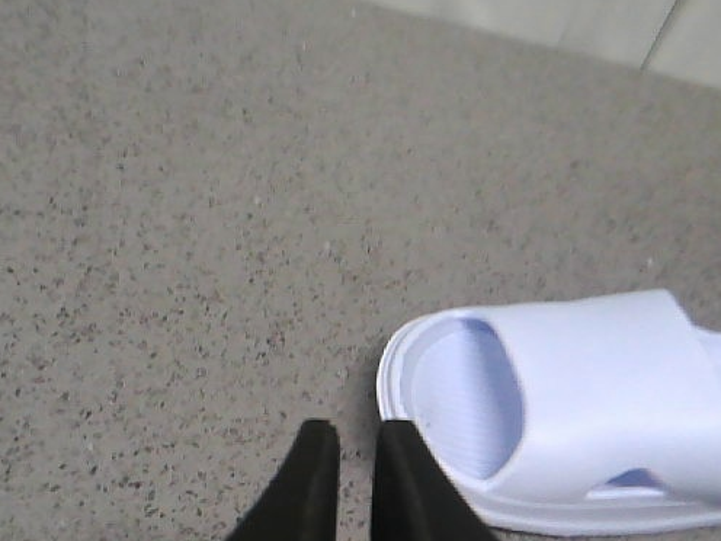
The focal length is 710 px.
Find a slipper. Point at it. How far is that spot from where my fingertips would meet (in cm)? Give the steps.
Where the fingertips would meet: at (358, 471), depth ≈ 11.6 cm
Slipper: at (587, 416), depth ≈ 25.8 cm
Forward = object depth - fingertip depth = 25.8 - 11.6 = 14.2 cm
Right of the fingertips ≈ 8.2 cm
Down from the fingertips ≈ 2.0 cm
Straight-line distance = √(forward² + right² + down²) = √(14.2² + 8.2² + 2.0²) = 16.5 cm
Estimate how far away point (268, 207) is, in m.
0.358
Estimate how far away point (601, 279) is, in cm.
38.1
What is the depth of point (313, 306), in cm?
32.0
